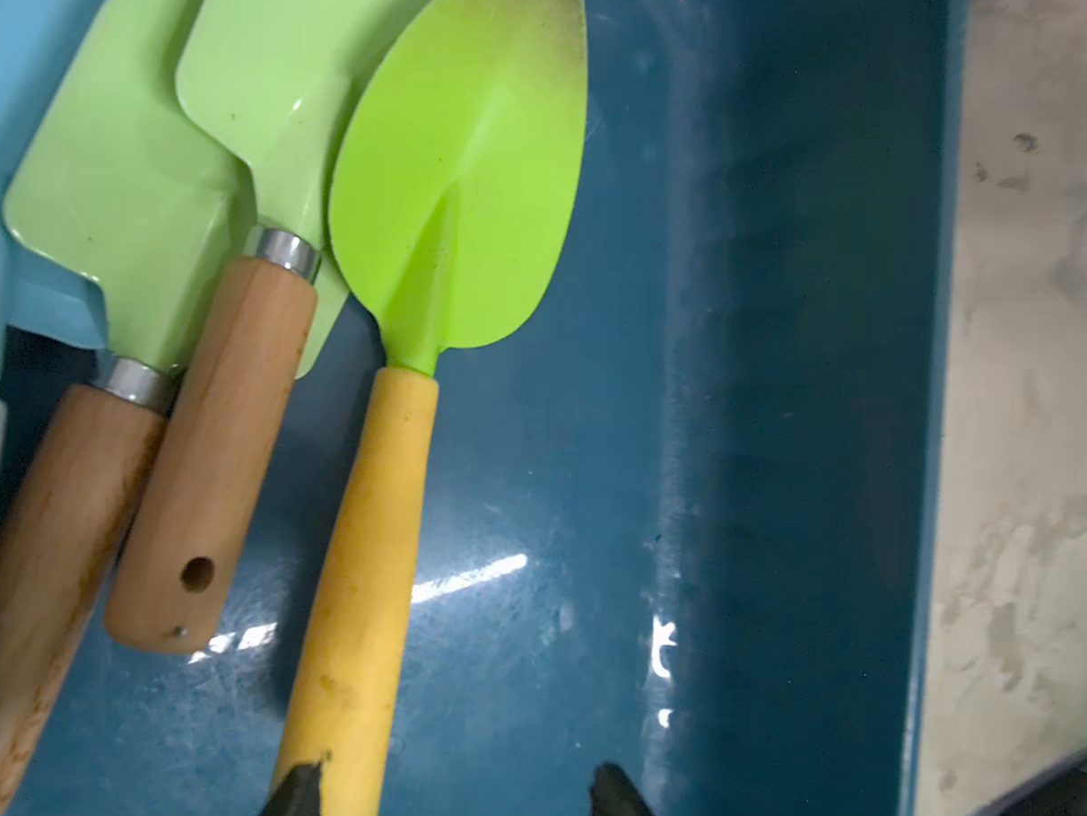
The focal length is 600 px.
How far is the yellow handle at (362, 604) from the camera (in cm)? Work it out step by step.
Real size ≈ 2.2 cm
Edges: (316, 597), (408, 612)
Size in the image = √((408 − 316)² + (612 − 597)²) = 93 px
Distance from the camera = focal length × real size / size in the image = 600 × 2.2 / 93 = 14.2 cm
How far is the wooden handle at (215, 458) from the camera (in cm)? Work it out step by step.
Real size ≈ 2.1 cm
Edges: (164, 442), (263, 474)
Size in the image = √((263 − 164)² + (474 − 442)²) = 104 px
Distance from the camera = focal length × real size / size in the image = 600 × 2.1 / 104 = 12.1 cm
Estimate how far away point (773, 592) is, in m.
0.189
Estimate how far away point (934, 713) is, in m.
0.292
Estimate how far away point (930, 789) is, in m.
0.300
